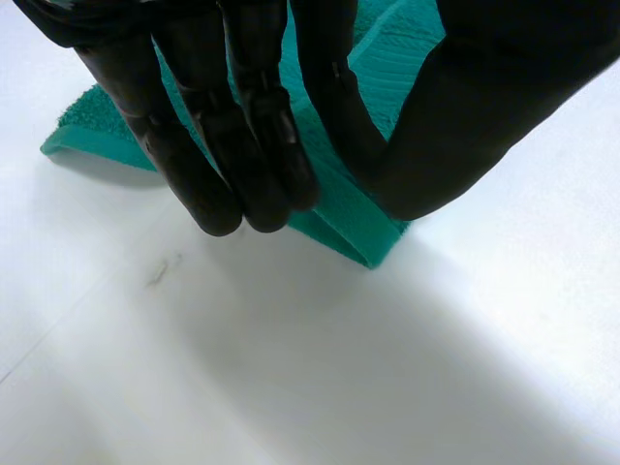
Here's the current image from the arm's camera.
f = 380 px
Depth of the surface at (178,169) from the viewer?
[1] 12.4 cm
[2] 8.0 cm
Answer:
[1] 12.4 cm
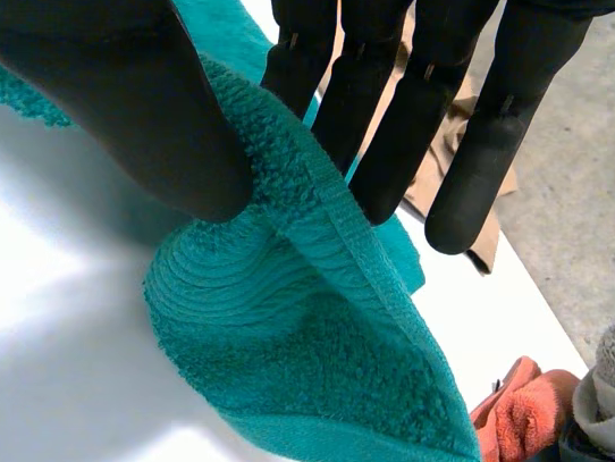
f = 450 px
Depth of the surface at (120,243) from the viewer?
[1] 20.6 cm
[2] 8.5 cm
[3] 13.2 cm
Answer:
[1] 20.6 cm
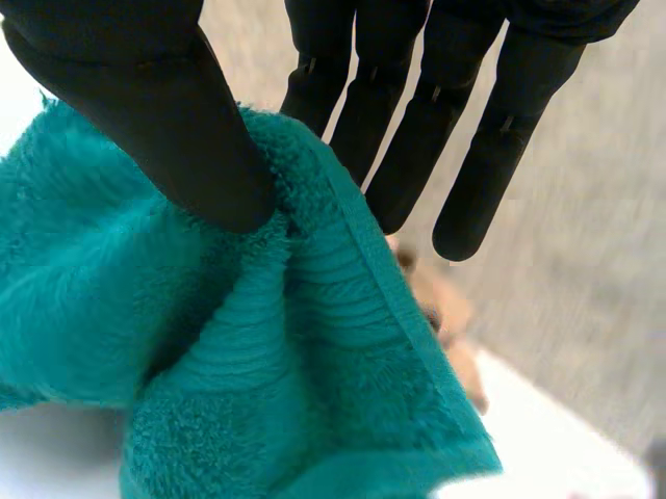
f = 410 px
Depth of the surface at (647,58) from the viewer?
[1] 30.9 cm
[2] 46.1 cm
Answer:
[2] 46.1 cm
